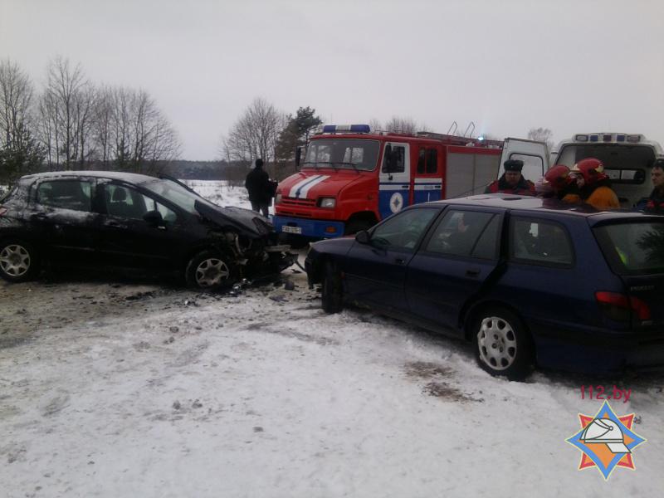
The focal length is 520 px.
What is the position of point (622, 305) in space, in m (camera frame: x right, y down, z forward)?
(2.05, 0.40, 3.67)

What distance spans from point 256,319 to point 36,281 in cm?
387

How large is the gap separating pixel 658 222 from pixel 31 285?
7.69m

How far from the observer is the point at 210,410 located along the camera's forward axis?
3693 millimetres

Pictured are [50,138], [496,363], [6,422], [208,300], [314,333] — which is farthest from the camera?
[50,138]

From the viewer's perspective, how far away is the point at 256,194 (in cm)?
1351

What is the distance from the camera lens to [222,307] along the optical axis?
6383mm

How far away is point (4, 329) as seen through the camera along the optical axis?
18.1 feet

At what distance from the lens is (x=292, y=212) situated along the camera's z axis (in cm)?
983

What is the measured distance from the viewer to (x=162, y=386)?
406 cm

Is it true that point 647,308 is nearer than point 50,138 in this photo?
Yes

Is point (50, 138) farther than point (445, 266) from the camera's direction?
Yes

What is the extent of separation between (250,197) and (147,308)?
755 cm

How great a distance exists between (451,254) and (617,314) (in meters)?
1.57

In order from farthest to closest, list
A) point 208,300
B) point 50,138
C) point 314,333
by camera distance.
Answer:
point 50,138
point 208,300
point 314,333

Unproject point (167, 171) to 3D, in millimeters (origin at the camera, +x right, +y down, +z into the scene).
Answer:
(-12639, -5954, 39875)

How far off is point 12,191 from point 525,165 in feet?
29.5

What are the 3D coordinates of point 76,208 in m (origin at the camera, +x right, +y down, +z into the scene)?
(-3.64, -0.57, 7.41)

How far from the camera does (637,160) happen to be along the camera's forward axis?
882 cm

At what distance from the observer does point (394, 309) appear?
541 centimetres

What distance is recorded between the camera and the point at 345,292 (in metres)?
6.10

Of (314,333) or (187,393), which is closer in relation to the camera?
(187,393)

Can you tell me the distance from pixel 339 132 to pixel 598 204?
5.96 meters
